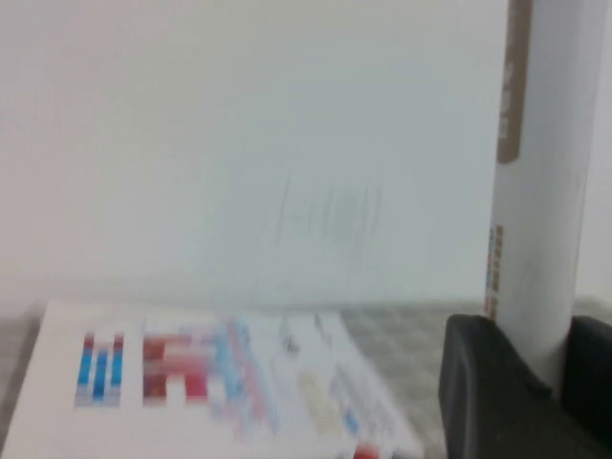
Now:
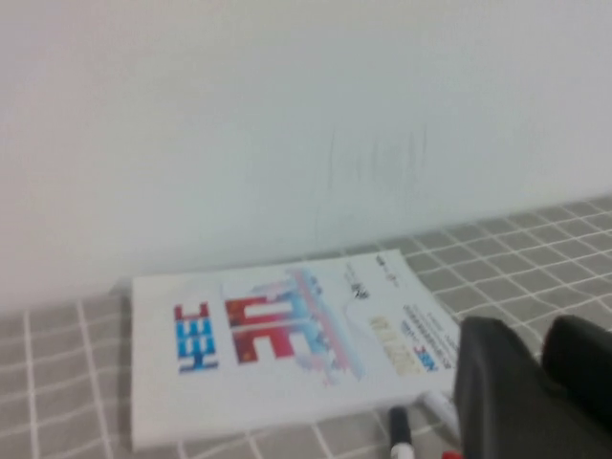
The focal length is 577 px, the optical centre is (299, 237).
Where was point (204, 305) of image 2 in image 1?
[119, 336]
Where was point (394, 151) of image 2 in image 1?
[345, 213]
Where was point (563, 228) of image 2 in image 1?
hidden
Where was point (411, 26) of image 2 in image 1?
[373, 92]
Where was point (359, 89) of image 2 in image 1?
[316, 144]
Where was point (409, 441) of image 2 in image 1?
out of view
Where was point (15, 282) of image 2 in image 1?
out of view
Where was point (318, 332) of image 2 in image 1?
[239, 380]
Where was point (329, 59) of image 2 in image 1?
[290, 109]
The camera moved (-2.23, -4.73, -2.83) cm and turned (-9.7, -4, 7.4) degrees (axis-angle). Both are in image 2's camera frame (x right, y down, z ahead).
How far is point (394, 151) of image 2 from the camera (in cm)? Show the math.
Same point in image 1: (345, 213)
Lens distortion: small
Corrected for the turn = (345, 213) rotated by (9.7, 4, -7.4) degrees = (377, 105)
Shift in y = 105 − 151 = -46 px
Pixels from centre = 105 − 237 = -132 px
Depth = (focal length × move down − pixels from centre × move ahead) / shift = (577 × (-4.73) − (-132) × (-2.83)) / (-46) = (-2729.21 − 373.56) / (-46) = -3102.77 / (-46) = 67.5 cm
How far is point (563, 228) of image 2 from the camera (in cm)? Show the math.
Same point in image 1: hidden, so can't triangulate
Depth ≈ 74.1 cm
